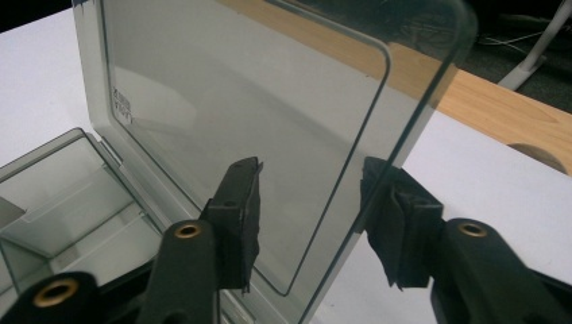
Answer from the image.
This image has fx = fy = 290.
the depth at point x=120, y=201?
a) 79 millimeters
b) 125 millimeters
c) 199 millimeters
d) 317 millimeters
c

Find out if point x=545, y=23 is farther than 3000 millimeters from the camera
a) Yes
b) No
b

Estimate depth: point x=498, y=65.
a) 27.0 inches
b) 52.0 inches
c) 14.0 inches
b

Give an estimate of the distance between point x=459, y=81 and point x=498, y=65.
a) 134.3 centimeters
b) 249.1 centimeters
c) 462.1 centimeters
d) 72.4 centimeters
a

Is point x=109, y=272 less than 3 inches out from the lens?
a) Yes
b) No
b

